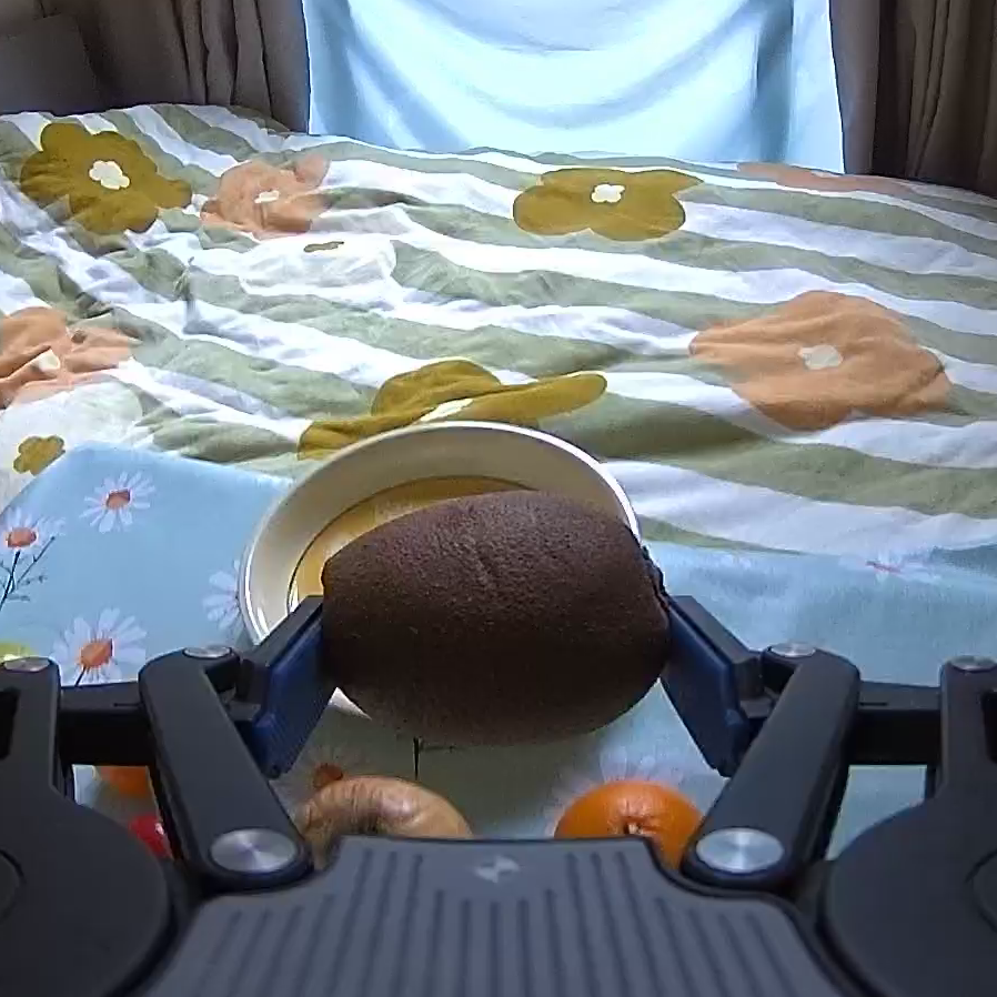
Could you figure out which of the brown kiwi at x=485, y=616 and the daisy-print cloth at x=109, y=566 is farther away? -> Of the brown kiwi at x=485, y=616 and the daisy-print cloth at x=109, y=566, the one farther from the camera is the daisy-print cloth.
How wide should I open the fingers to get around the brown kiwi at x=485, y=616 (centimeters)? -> A grasp on the brown kiwi at x=485, y=616 requires a jaw opening of about 5.1 centimeters.
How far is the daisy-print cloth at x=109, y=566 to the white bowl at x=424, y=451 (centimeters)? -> Between the daisy-print cloth at x=109, y=566 and the white bowl at x=424, y=451, the distance is 20.5 centimeters.
